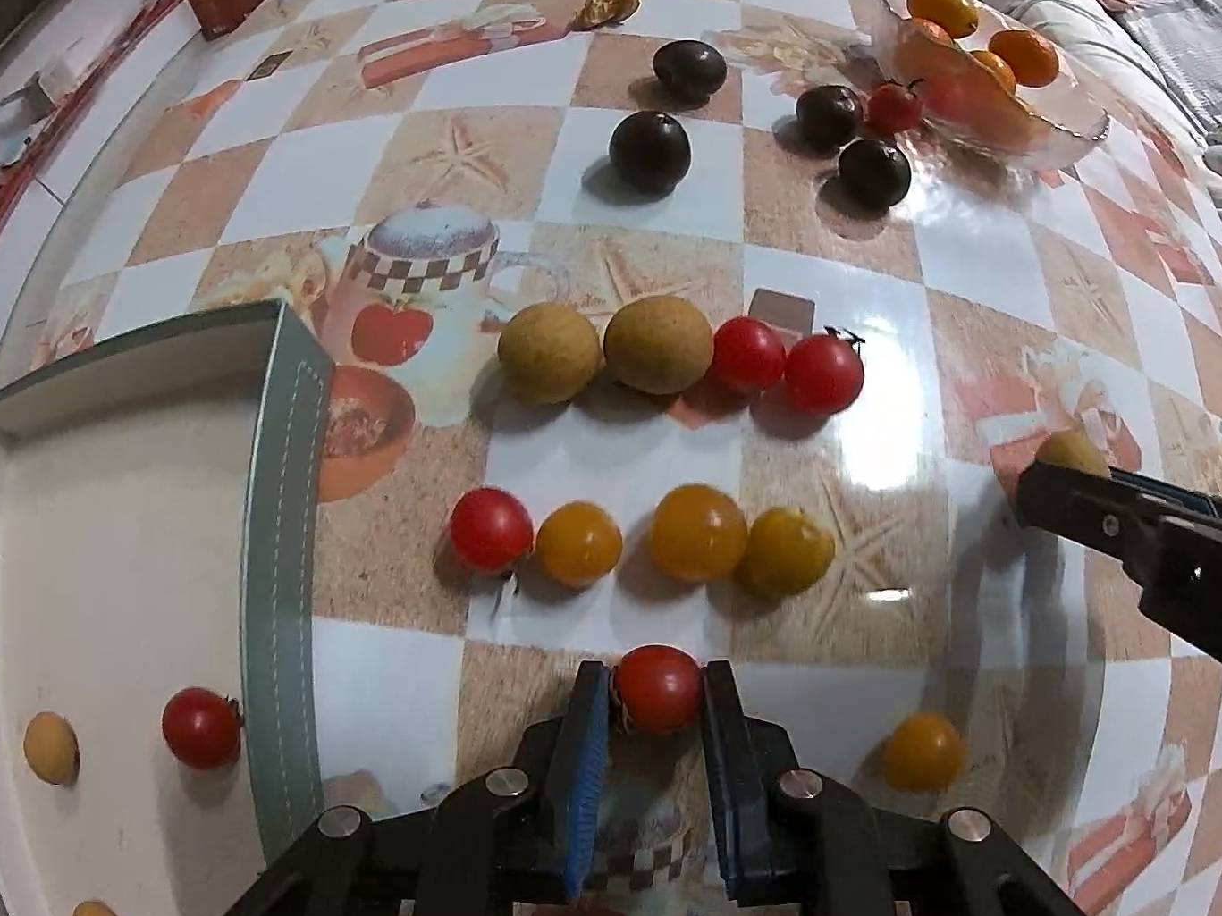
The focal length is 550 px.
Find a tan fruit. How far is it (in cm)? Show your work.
Location: (658, 339)
Edges: (603, 345), (712, 345)
Size in the image = 712 - 603 = 109 px
True size ≈ 2.7 cm
Depth = focal length * true size / size in the image = 550 * 2.7 / 109 = 13.6 cm
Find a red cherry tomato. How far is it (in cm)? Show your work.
Location: (489, 528)
Edges: (461, 497), (517, 561)
Size in the image = sqrt((517 - 461)^2 + (561 - 497)^2) = 85 px
True size ≈ 2.0 cm
Depth = focal length * true size / size in the image = 550 * 2.0 / 85 = 12.9 cm
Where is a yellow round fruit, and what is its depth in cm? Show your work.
Location: (549, 347)
Edges: (511, 389), (585, 316)
Size in the image = sqrt((585 - 511)^2 + (389 - 316)^2) = 104 px
True size ≈ 2.5 cm
Depth = focal length * true size / size in the image = 550 * 2.5 / 104 = 13.2 cm
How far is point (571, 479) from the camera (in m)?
0.14
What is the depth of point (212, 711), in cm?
10.2
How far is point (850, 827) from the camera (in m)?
0.07
